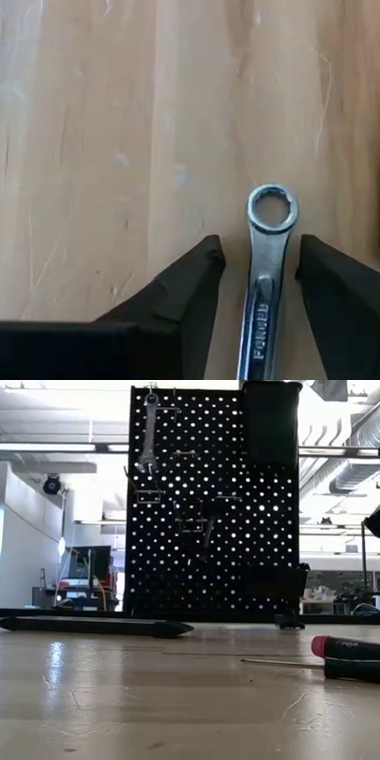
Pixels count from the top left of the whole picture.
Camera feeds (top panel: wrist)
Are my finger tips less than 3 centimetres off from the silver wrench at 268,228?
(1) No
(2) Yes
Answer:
2
